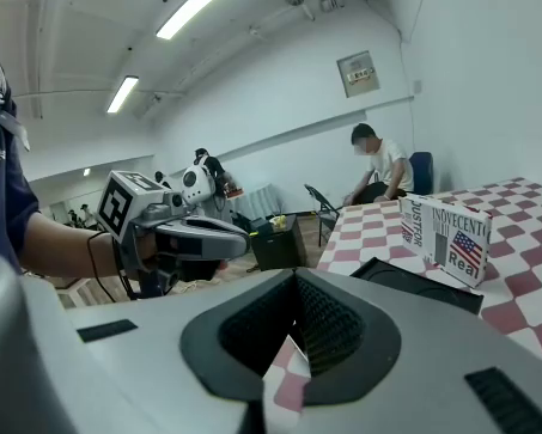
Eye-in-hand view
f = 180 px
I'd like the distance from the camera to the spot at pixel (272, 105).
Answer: Approximately 2.50 meters.
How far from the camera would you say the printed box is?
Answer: It's 0.29 meters away.
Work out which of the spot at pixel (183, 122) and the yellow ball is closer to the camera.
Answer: There isn't a yellow ball in this view.
